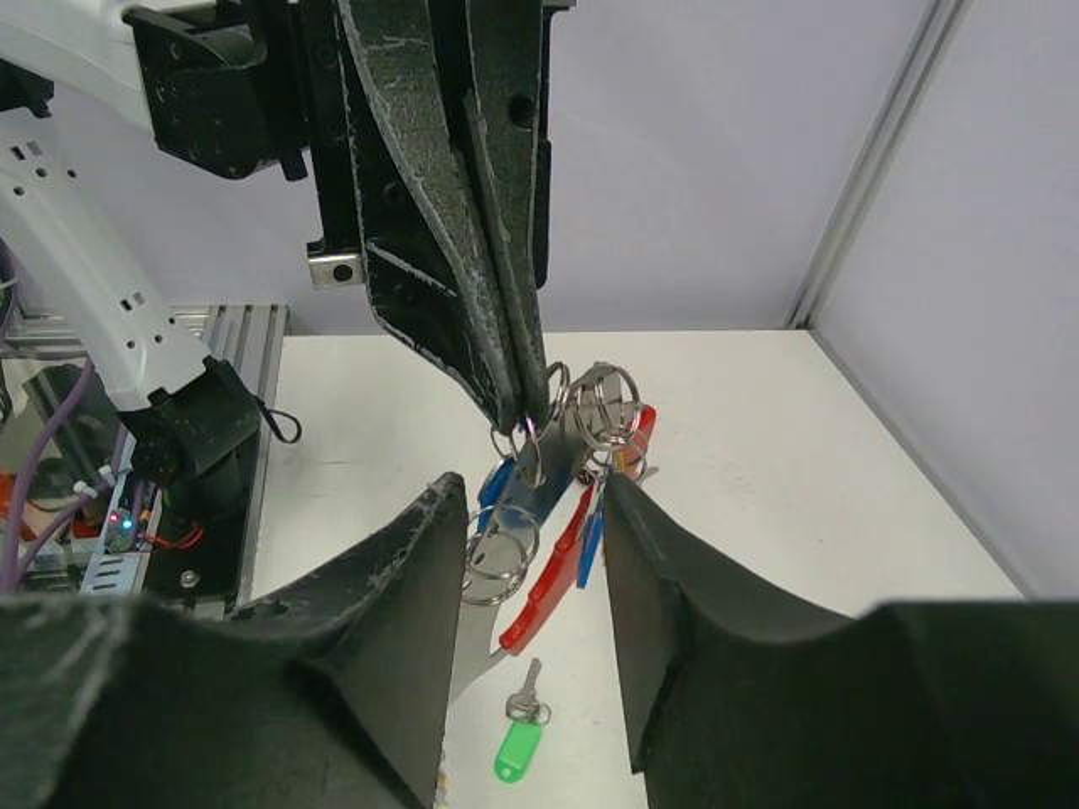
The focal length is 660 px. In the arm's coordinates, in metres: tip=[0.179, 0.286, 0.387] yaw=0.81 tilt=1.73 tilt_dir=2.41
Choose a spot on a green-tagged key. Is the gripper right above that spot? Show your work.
Green-tagged key: pixel (523, 740)
Going straight down, the gripper lands at: (522, 558)
Offset right in the image ≈ 0.035 m
Offset up in the image ≈ 0.094 m (measured in the arm's xy plane; from this camera angle, the point appears below the landing spot)
Image right, in the arm's axes = (cos(yaw), sin(yaw)) = (cos(0.81), sin(0.81)) = (0.689, 0.724)
Image up, in the arm's axes = (-sin(yaw), cos(yaw)) = (-0.724, 0.689)
Move = offset right * image right + offset up * image up = 0.035 * (0.689, 0.724) + 0.094 * (-0.724, 0.689) = (-0.044, 0.090) m
New position = tip + move = (0.179, 0.286) + (-0.044, 0.090) = (0.135, 0.376) m
Length of the move = sqrt((-0.044)^2 + 0.090^2) = 0.100 m
Lined up (within 0.02 m)? 0.100 >= 0.02, so no
